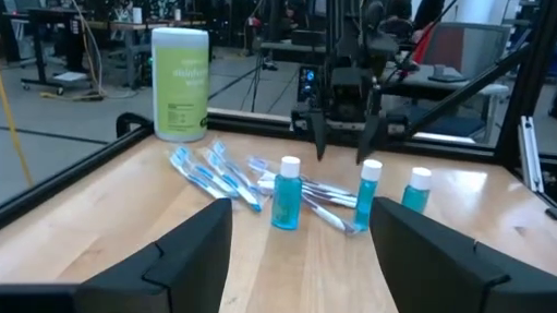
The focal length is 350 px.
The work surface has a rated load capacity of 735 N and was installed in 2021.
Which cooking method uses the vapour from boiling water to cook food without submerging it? Steaming
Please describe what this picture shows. The picture shows a wooden work surface in a workshop-like room, holding packaged toothbrushes, three small bottles of blue liquid and a green-labelled container, with dark gripper fingers in the foreground and robotic equipment behind.
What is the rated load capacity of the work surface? The rated load capacity of the work surface is 735 N.
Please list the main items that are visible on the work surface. The items are wrapped toothbrushes, three small bottles with white caps and a container of disinfecting wipes.
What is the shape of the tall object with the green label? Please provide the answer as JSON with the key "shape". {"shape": "cylindrical"}
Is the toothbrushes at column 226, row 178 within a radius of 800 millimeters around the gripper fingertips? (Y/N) Y
